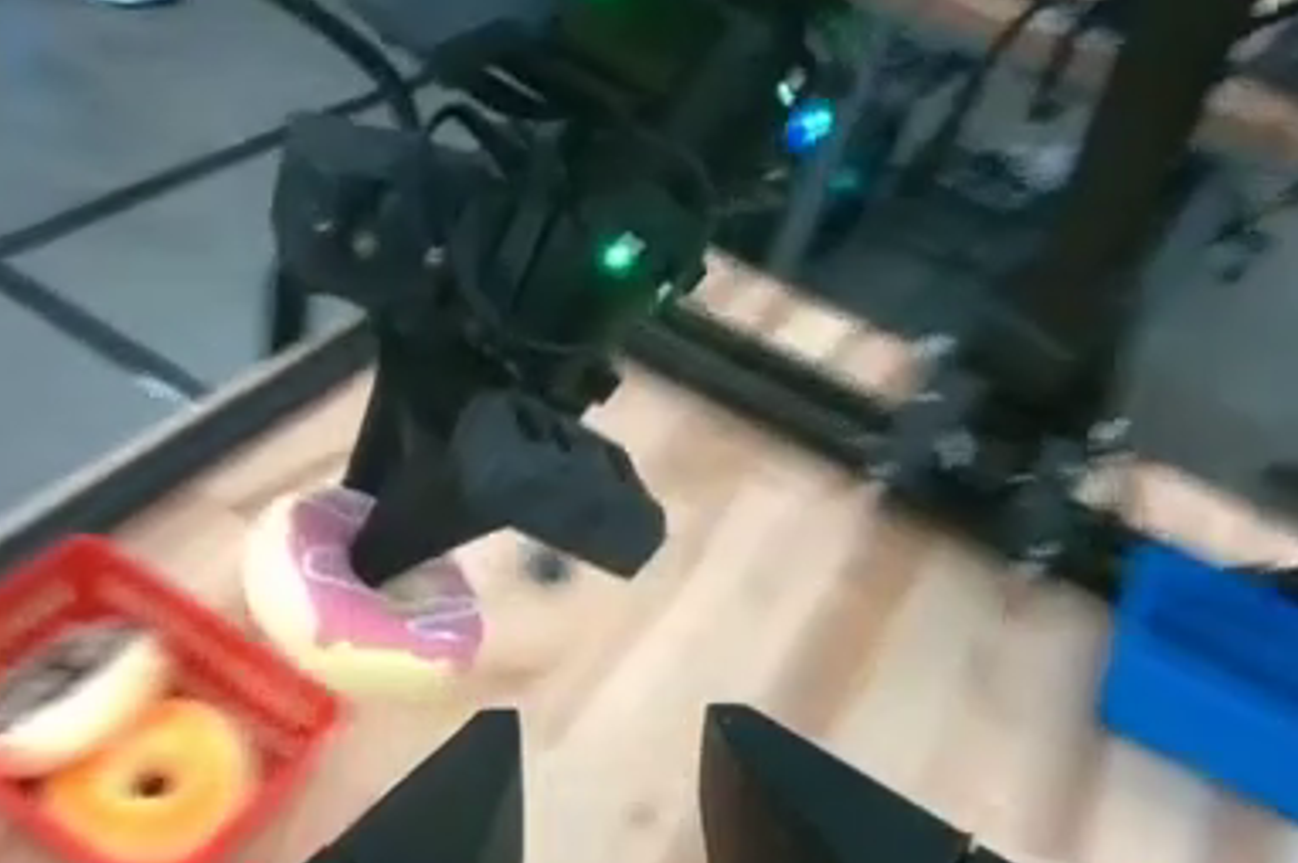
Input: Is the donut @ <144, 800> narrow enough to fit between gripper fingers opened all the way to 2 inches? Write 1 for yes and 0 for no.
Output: 0
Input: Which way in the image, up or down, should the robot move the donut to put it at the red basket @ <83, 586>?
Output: up
